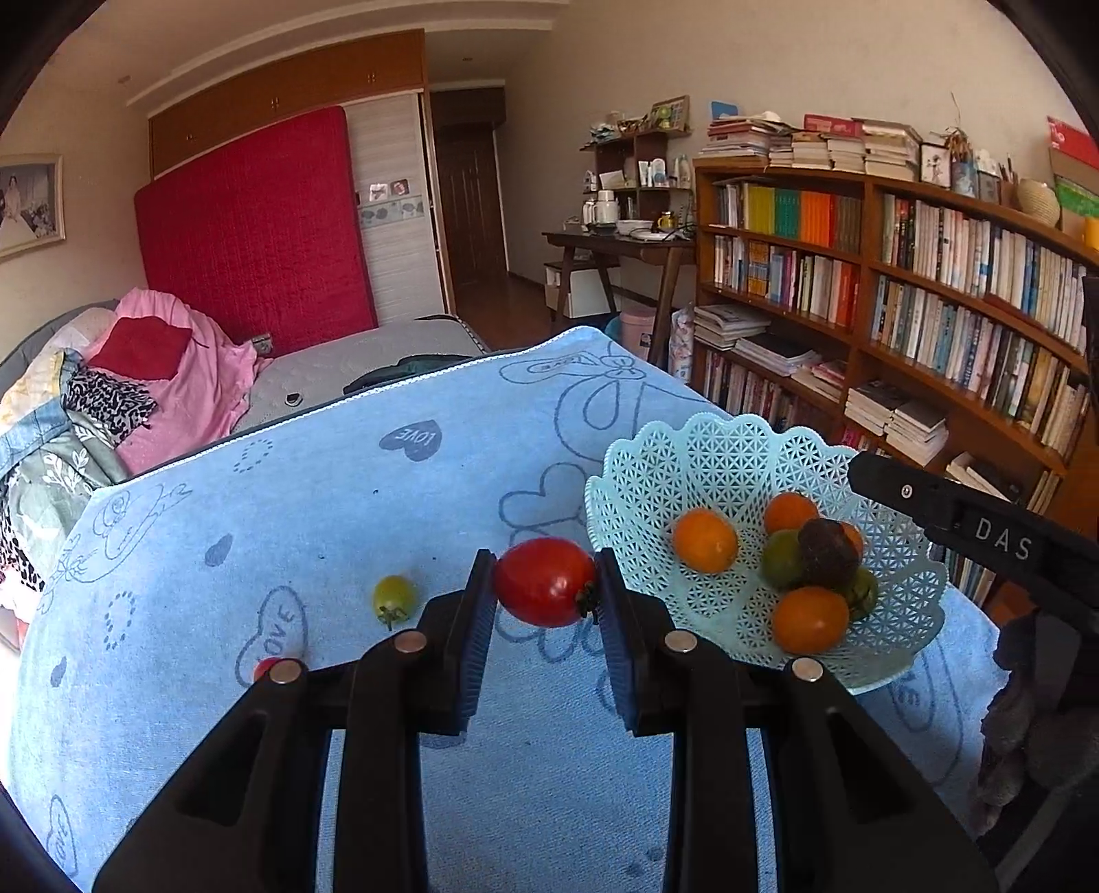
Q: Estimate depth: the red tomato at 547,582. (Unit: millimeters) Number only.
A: 107
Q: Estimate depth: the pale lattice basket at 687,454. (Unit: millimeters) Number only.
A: 282
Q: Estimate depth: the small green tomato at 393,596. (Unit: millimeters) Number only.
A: 221
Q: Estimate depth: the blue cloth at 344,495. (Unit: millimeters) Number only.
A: 332
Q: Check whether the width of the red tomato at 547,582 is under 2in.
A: yep
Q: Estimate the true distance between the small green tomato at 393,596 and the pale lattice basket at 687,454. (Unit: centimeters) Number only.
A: 21.1
